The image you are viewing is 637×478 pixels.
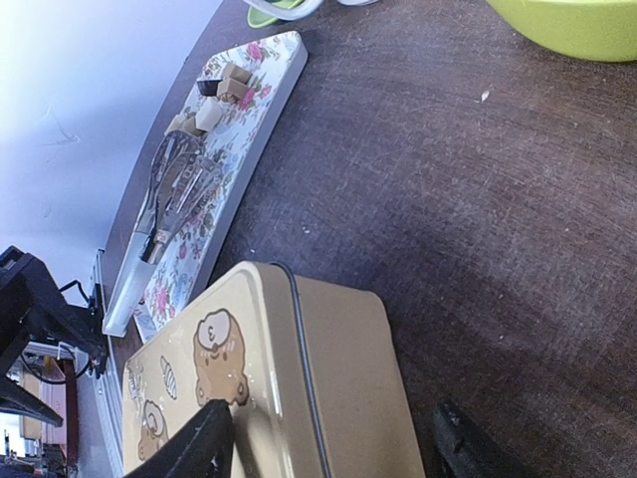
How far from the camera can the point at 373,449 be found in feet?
0.30

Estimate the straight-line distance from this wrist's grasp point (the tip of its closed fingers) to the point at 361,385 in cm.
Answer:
1.6

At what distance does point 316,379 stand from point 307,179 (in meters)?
0.13

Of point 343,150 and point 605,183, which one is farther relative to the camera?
point 343,150

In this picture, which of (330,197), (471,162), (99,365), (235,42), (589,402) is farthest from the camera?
(99,365)

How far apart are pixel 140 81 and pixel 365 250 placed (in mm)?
618

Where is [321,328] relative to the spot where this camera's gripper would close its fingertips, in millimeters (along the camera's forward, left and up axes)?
(10, 2, 26)

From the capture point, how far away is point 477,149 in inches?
4.94

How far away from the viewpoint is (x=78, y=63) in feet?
1.49

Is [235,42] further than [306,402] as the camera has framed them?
Yes

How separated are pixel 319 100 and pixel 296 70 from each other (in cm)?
4.3

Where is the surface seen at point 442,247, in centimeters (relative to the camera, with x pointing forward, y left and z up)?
(12.7, -4.6, -0.4)

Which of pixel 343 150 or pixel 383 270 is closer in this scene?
pixel 383 270

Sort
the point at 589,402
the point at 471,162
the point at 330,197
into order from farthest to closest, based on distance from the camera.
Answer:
the point at 330,197 > the point at 471,162 > the point at 589,402

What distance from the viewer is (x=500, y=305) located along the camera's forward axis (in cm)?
10.5

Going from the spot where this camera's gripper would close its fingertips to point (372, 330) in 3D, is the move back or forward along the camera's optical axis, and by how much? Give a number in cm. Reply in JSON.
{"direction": "forward", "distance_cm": 3.0}

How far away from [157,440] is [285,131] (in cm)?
20.5

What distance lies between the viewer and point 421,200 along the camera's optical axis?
13.8 centimetres

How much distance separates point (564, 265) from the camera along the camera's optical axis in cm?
9.2

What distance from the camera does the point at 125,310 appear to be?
297 millimetres

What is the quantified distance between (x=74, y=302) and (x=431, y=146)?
2.584ft

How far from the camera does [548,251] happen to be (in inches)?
3.83

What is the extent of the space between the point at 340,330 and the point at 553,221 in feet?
0.27

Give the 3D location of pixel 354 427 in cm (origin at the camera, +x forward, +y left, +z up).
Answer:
(9.0, -0.9, -5.7)

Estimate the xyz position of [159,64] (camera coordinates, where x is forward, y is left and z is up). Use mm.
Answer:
(545, 318, 335)

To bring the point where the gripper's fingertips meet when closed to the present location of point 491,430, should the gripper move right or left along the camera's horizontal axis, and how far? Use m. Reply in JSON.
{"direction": "right", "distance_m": 0.056}

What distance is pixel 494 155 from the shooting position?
0.392 feet
